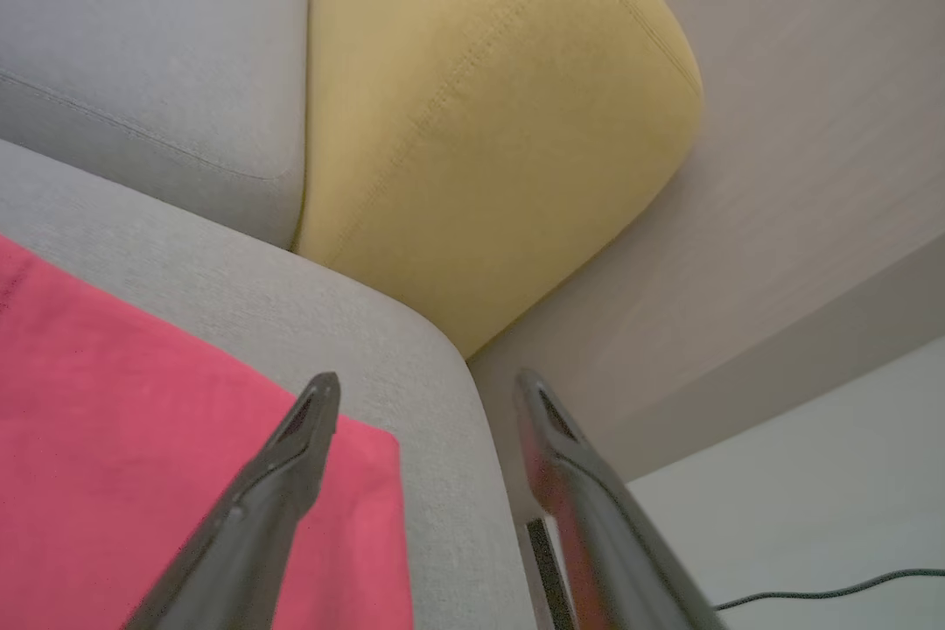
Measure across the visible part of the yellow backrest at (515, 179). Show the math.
Actual size ≈ 40.1 cm
Edges: (305, 179), (669, 179)
Size in pixels = 669 − 305 = 364 px
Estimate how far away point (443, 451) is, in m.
0.343
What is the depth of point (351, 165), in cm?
44.3
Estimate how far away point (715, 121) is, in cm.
45.7
